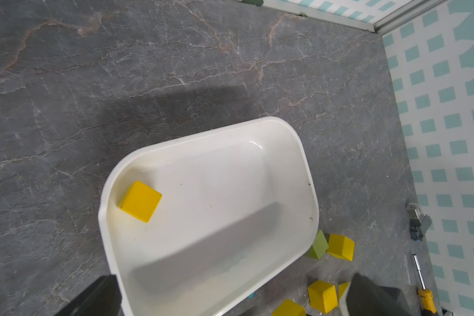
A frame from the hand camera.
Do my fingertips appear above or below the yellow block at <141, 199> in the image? Below
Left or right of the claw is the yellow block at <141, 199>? left
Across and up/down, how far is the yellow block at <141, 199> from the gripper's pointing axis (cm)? 8.9 to the left, 5.5 down
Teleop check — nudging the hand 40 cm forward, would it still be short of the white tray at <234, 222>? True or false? False
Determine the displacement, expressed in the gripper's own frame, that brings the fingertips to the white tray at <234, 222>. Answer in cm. 0.4 to the right, 13.1 down, 18.3 forward
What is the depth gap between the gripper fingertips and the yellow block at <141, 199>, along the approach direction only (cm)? 13.0
